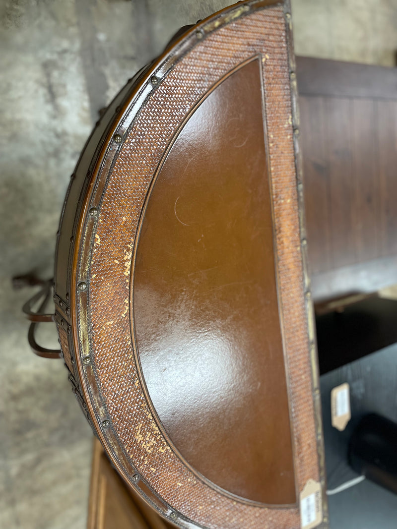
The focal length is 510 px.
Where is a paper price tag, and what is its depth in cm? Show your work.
Location: (340, 406)
Edges: (340, 431), (341, 384)
Size in the image = √((341 - 340)² + (431 - 384)²) = 47 px
Real size ≈ 8.0 cm
Distance from the camera = focal length × real size / size in the image = 510 × 8.0 / 47 = 86.8 cm
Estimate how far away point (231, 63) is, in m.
0.655
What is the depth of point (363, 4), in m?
1.213
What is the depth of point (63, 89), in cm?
96.1
